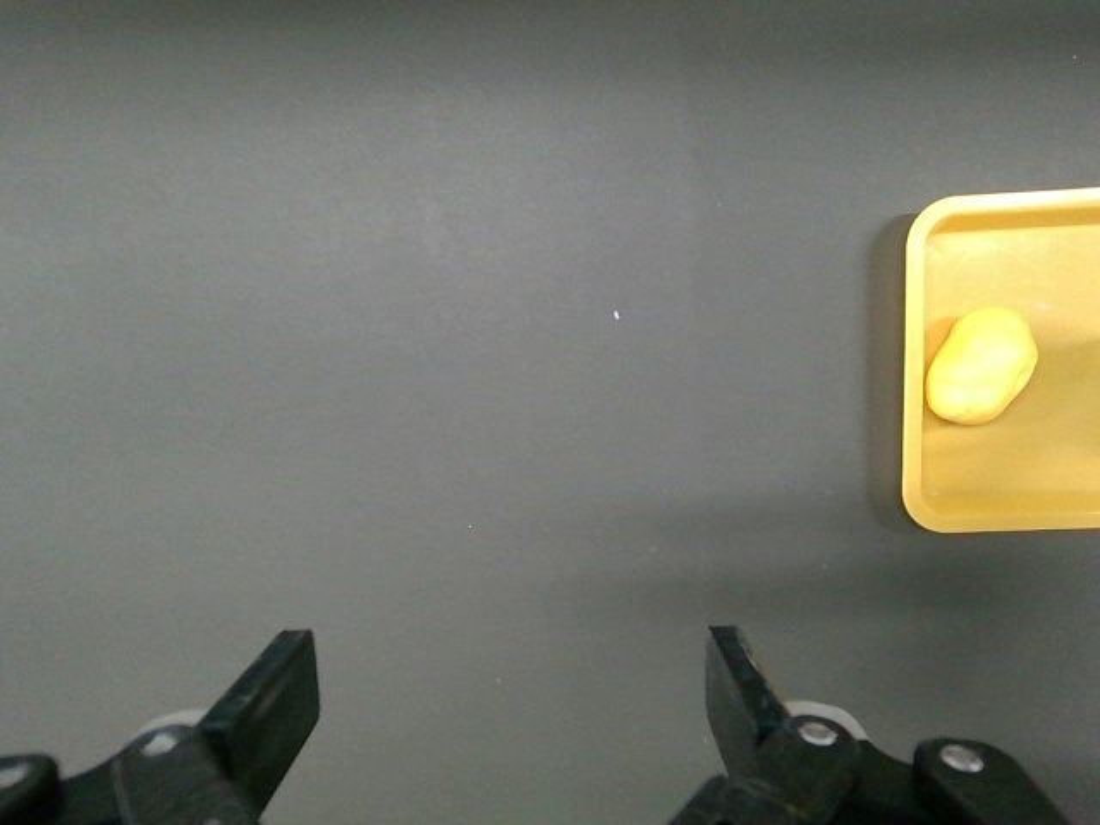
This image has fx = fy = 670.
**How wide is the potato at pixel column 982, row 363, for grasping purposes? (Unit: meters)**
0.067 m

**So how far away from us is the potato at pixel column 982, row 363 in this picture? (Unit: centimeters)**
49.9 cm

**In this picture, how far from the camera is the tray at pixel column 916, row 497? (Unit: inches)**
21.0 in

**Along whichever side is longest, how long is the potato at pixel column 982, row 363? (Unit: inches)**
3.8 in

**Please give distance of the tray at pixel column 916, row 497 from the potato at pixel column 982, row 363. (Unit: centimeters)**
11.5 cm

